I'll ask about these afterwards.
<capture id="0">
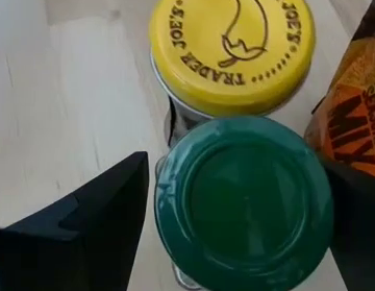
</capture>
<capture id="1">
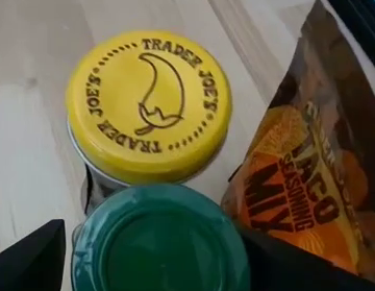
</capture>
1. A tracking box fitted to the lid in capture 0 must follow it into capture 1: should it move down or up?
Down
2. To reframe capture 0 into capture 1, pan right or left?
Right
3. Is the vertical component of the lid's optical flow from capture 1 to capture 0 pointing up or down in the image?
Up
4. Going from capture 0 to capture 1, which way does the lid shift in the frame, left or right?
Left
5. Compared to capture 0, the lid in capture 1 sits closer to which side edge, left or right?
Left
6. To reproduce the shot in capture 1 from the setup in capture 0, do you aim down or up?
Up
